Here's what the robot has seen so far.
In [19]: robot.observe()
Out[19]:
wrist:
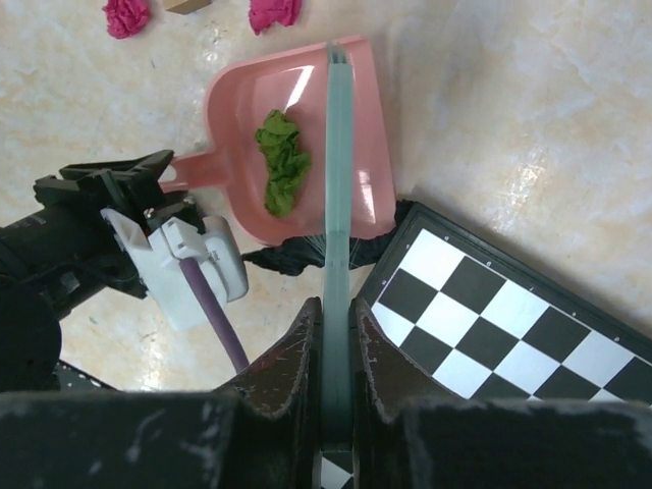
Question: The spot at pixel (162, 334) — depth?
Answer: 46.2 cm

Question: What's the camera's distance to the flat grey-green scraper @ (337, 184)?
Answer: 15.6 cm

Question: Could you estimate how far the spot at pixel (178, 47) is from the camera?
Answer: 35.0 cm

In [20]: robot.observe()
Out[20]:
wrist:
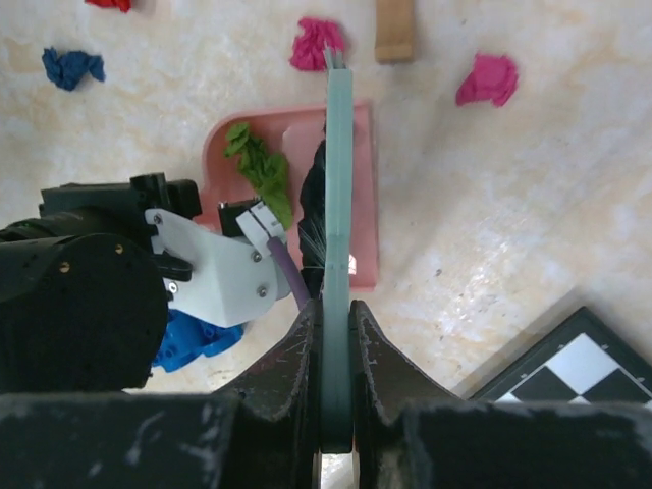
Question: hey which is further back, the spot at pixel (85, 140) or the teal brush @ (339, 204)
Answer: the spot at pixel (85, 140)

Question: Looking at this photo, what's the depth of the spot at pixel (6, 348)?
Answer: 12.4 cm

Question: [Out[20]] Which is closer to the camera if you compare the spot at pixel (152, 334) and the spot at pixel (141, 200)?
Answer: the spot at pixel (152, 334)

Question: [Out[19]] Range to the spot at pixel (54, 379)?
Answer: 18.5 cm

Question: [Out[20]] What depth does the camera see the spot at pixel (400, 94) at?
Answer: 31.8 cm

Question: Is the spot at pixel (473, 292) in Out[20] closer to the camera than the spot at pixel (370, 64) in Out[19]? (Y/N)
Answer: N

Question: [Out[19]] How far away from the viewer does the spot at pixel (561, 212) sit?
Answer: 30.4 cm

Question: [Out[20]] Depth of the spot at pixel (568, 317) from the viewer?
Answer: 32.4 cm

